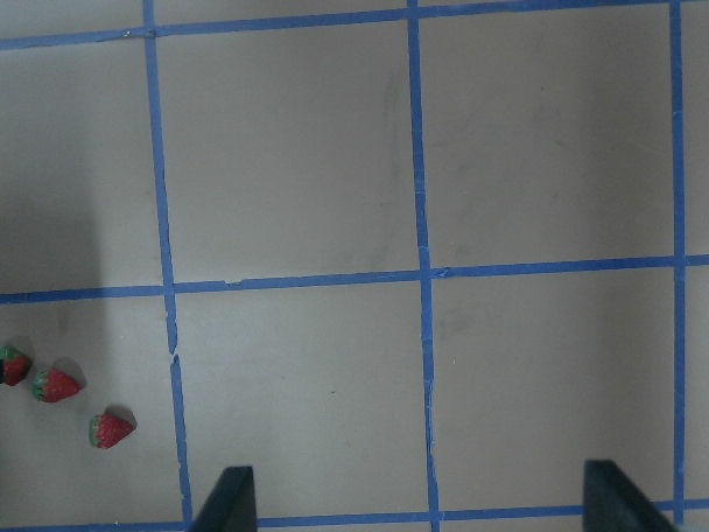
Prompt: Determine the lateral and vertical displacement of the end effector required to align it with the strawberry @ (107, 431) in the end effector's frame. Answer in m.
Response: left by 0.266 m, then down by 0.118 m

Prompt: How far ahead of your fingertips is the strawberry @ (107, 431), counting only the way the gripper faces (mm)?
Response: 334 mm

